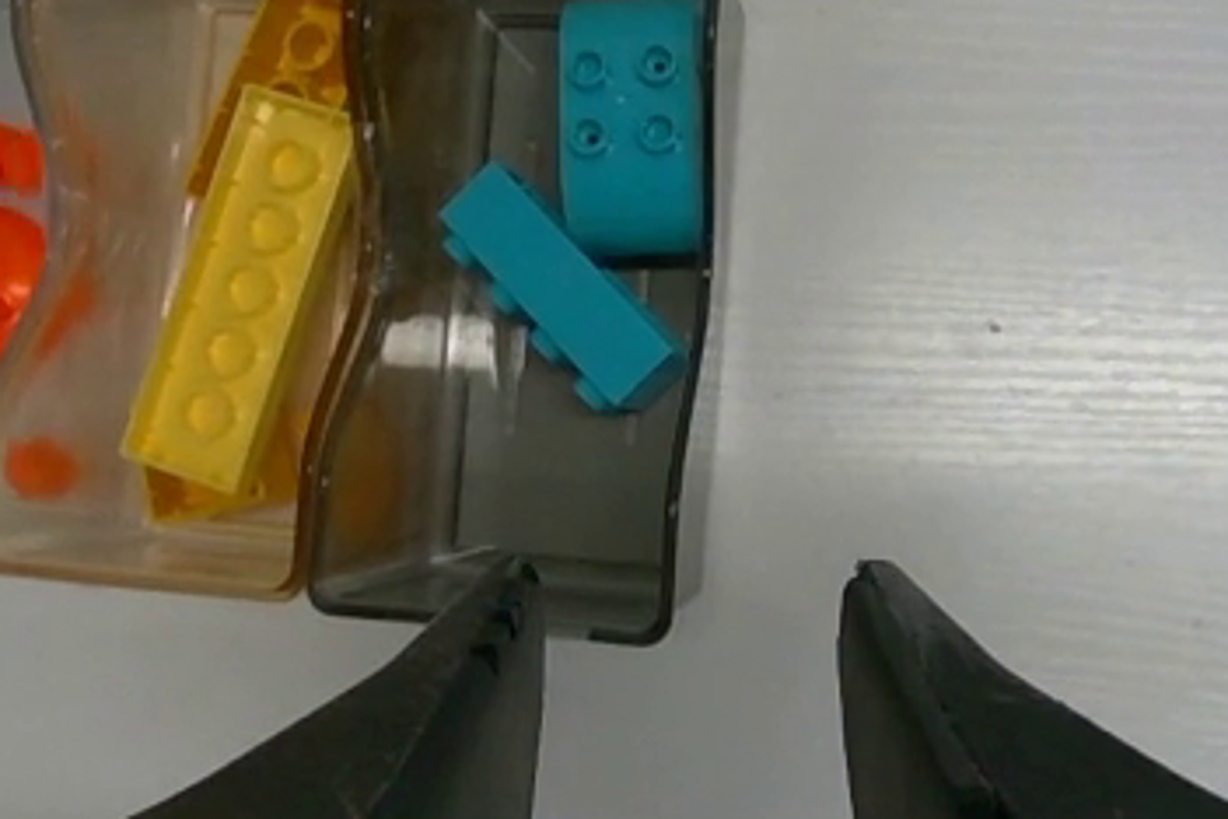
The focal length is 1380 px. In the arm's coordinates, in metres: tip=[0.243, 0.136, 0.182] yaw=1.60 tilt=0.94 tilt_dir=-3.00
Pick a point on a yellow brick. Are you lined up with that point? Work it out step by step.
Yellow brick: pixel (264, 236)
Spot straight below the gripper: (824, 543)
Gap right in the picture ~ -0.132 m
Gap up in the picture ~ 0.076 m
Picture right, in the arm's axes = (cos(yaw), sin(yaw)) = (cos(1.60), sin(1.60)) = (-0.029, 1.000)
Picture up, in the arm's axes = (-sin(yaw), cos(yaw)) = (-1.000, -0.029)
Move = gap right * picture right + gap up * picture up = -0.132 * (-0.029, 1.000) + 0.076 * (-1.000, -0.029) = (-0.072, -0.134) m
Target = tip + move = (0.243, 0.136) + (-0.072, -0.134) = (0.171, 0.002) m
Length of the move = sqrt((-0.072)**2 + (-0.134)**2) = 0.152 m
Lined up (within 0.02 m)? 0.152 >= 0.02, so no
